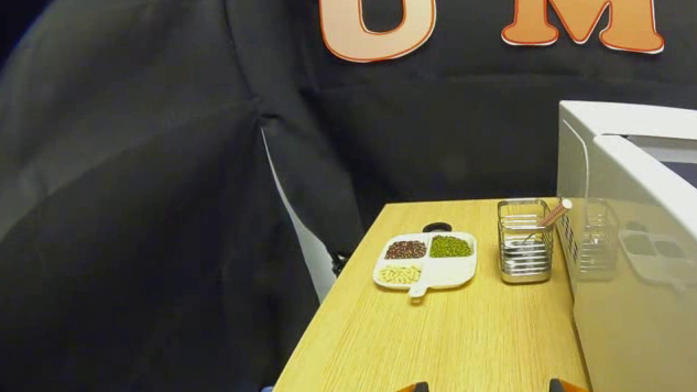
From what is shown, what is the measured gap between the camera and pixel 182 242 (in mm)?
683

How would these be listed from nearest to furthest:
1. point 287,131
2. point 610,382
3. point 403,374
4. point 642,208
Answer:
point 642,208 < point 610,382 < point 403,374 < point 287,131

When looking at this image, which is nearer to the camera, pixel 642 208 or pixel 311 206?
pixel 642 208

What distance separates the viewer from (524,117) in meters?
0.69

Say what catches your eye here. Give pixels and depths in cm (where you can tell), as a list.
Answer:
- table (438, 355): 34.8 cm
- wire rack (524, 240)

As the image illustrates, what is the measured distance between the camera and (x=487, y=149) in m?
0.76

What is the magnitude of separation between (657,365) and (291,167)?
3.070ft

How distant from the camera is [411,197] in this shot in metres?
0.90

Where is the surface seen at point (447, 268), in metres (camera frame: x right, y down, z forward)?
(0.144, 0.121, 0.492)

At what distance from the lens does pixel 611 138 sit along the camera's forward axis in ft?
0.80

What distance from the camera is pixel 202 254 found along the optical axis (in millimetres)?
733

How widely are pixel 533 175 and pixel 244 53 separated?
2.652 feet

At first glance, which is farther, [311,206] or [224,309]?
[311,206]

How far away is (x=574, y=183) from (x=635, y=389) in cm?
28.6

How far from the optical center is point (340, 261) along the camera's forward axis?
1.05 metres

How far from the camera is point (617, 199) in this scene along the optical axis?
0.20 metres

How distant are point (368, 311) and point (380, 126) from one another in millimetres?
535

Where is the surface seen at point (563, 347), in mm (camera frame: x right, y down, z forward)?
(226, 192, 300)
